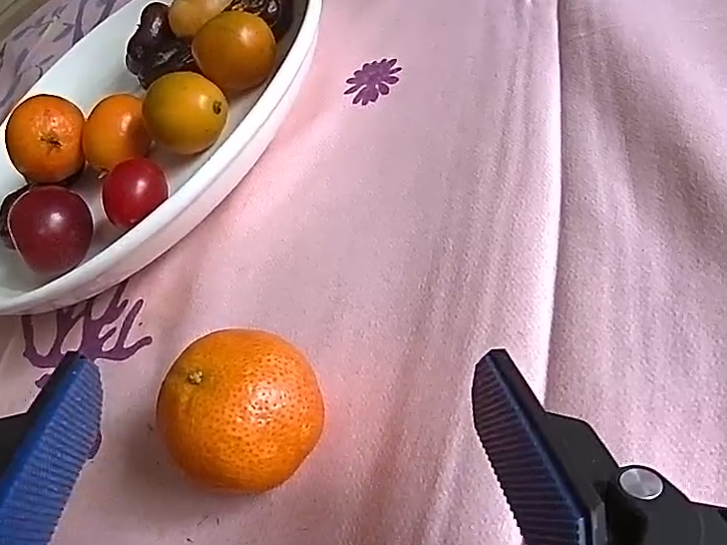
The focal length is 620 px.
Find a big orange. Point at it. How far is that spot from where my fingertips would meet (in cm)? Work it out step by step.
Where the fingertips would meet: at (294, 370), depth ≈ 12.9 cm
Big orange: at (237, 400), depth ≈ 14.6 cm
Forward = object depth - fingertip depth = 14.6 - 12.9 = 1.7 cm
Right of the fingertips ≈ -1.4 cm
Down from the fingertips ≈ 1.3 cm
Total distance = √(forward² + right² + down²) = √(1.7² + (-1.4)² + 1.3²) = 2.6 cm
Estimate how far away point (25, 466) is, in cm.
8.0
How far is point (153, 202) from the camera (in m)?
0.249
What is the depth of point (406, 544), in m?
0.130
